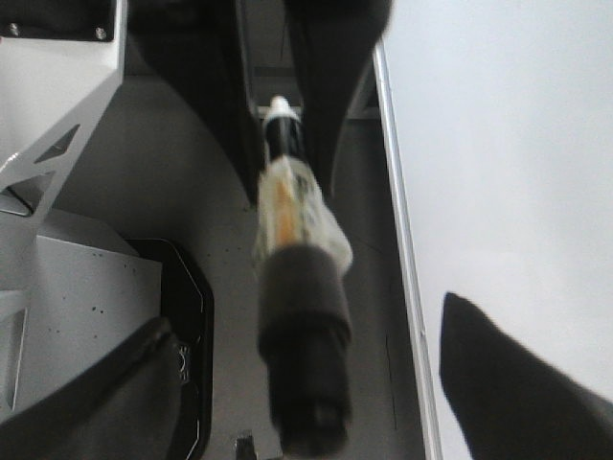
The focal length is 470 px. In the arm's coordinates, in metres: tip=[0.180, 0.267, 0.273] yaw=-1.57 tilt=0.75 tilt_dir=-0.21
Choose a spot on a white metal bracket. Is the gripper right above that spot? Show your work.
White metal bracket: pixel (56, 144)
Spot straight below the gripper: (315, 348)
Gap right in the picture ≈ -0.183 m
Gap up in the picture ≈ 0.216 m
Picture right, in the arm's axes = (cos(yaw), sin(yaw)) = (cos(-1.57), sin(-1.57)) = (0.001, -1.000)
Picture up, in the arm's axes = (-sin(yaw), cos(yaw)) = (1.000, 0.001)
Move = gap right × picture right + gap up × picture up = -0.183 × (0.001, -1.000) + 0.216 × (1.000, 0.001) = (0.216, 0.183) m
New position = tip + move = (0.180, 0.267) + (0.216, 0.183) = (0.396, 0.450) m
Distance to move = √(0.216² + 0.183²) = 0.283 m
Lined up (within 0.02 m)? 0.283 ≥ 0.02, so no
